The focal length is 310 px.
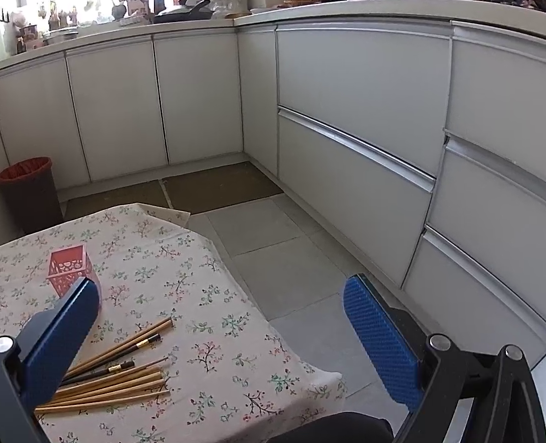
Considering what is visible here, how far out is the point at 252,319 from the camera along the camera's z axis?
0.490 m

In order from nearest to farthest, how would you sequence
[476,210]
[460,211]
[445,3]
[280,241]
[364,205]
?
[445,3] → [476,210] → [460,211] → [364,205] → [280,241]

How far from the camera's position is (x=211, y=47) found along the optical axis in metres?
1.229

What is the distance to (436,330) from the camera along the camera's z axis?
668 mm

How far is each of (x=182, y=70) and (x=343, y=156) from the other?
0.868 m

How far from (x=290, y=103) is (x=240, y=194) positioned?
49.3 centimetres

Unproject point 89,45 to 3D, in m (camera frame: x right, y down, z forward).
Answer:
(-0.758, -0.748, 0.963)

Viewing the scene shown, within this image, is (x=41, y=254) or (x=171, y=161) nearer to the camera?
(x=41, y=254)

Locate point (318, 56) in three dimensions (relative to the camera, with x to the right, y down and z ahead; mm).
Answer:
(154, -491, 819)

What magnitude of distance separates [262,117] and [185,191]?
497 millimetres

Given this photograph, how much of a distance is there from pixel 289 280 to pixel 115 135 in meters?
1.014

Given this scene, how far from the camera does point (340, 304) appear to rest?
0.853m

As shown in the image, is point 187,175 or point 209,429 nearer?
point 209,429

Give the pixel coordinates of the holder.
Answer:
(72, 269)

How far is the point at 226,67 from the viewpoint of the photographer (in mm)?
1316

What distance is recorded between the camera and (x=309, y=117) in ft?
3.197

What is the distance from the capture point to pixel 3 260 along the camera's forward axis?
0.536 m

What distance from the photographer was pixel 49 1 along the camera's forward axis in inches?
42.70
